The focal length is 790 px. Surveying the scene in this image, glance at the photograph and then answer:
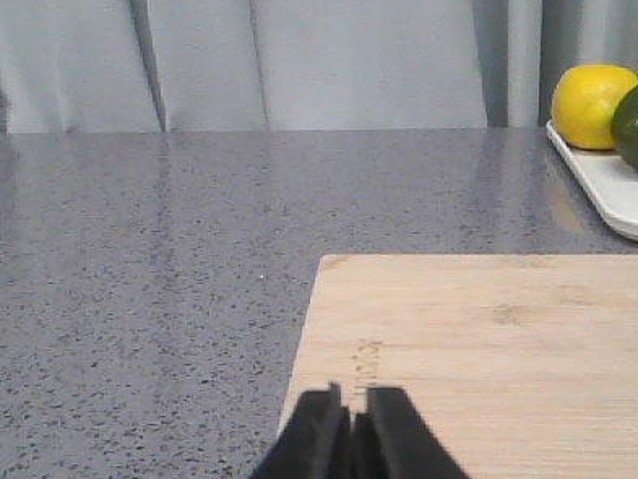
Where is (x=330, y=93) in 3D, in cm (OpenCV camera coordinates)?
(1.0, -12.5, 68.3)

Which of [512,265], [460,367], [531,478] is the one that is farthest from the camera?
[512,265]

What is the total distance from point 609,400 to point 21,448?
196 millimetres

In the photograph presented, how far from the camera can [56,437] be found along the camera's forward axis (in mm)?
277

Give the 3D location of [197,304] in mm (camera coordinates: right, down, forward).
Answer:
(-57, 30, 374)

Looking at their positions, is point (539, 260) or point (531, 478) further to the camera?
point (539, 260)

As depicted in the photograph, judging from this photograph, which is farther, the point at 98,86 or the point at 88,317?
the point at 98,86

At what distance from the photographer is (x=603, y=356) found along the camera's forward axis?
0.281m

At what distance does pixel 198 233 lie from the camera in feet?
1.521

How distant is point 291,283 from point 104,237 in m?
0.133

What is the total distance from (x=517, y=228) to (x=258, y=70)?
0.314 meters

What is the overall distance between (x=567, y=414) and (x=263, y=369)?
0.119 meters

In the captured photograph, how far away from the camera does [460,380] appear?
0.886ft

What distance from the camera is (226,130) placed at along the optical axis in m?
0.698

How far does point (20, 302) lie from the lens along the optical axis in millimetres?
384

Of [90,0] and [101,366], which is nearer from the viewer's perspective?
[101,366]

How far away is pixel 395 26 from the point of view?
2.157 ft

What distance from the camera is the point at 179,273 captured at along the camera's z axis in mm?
408

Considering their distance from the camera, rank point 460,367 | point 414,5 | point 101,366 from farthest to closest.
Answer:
point 414,5, point 101,366, point 460,367

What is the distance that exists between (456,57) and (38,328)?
432 millimetres

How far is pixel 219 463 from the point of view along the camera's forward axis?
258mm

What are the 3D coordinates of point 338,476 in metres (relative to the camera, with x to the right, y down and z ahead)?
(0.003, 0.030, 0.102)

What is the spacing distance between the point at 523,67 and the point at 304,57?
0.607 feet
